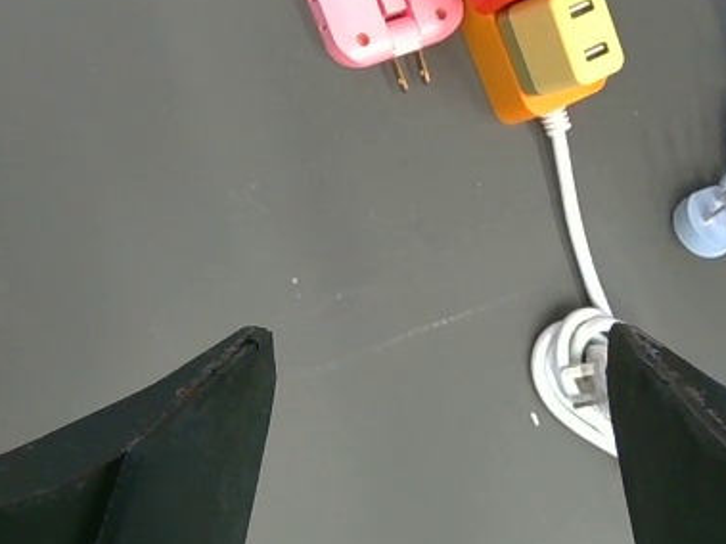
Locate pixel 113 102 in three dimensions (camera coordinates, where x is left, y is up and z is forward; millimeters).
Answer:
(100, 69, 311)

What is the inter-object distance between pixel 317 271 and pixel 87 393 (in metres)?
0.107

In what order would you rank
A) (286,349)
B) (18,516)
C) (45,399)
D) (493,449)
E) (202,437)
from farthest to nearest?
1. (493,449)
2. (286,349)
3. (45,399)
4. (202,437)
5. (18,516)

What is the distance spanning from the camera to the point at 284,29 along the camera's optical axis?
328 mm

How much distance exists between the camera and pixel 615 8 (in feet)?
1.231

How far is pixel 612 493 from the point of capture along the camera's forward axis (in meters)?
0.395

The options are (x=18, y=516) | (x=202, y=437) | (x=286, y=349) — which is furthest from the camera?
(x=286, y=349)

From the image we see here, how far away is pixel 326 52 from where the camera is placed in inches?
13.14

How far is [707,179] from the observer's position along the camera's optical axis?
15.72 inches

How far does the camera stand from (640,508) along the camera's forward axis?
0.121m

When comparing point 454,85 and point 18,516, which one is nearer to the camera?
point 18,516

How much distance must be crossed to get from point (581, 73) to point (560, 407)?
168 millimetres

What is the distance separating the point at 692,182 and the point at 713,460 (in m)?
0.347

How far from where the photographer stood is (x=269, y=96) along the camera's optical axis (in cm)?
32.8

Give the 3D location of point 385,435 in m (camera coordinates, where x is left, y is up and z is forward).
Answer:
(-0.011, -0.077, 0.355)

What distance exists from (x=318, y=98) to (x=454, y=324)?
124 millimetres

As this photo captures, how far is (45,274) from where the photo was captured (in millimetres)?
309

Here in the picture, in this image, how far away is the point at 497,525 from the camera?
37.6cm

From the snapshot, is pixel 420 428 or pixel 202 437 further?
pixel 420 428

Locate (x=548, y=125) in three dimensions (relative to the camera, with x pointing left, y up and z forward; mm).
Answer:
(-91, 72, 358)

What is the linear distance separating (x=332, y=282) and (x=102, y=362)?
101 mm

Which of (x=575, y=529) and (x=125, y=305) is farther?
(x=575, y=529)
